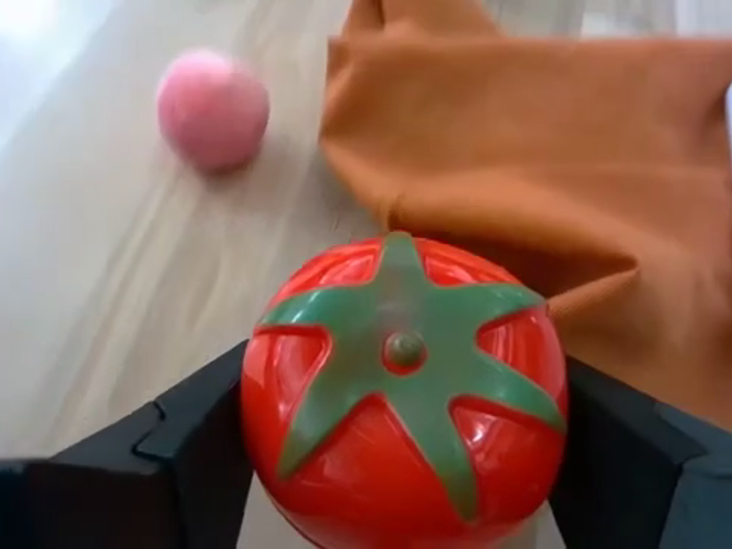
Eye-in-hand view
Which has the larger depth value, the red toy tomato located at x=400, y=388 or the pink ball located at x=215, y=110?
pink ball
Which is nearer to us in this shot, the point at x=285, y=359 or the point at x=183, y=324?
point at x=285, y=359
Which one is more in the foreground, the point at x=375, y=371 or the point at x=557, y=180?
point at x=375, y=371
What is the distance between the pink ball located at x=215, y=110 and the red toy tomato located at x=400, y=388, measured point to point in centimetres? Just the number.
10.3
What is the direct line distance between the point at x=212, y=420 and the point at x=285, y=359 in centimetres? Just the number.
1.4
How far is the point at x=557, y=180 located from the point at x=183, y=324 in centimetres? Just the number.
11.1
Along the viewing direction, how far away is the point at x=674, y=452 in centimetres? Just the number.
6.2
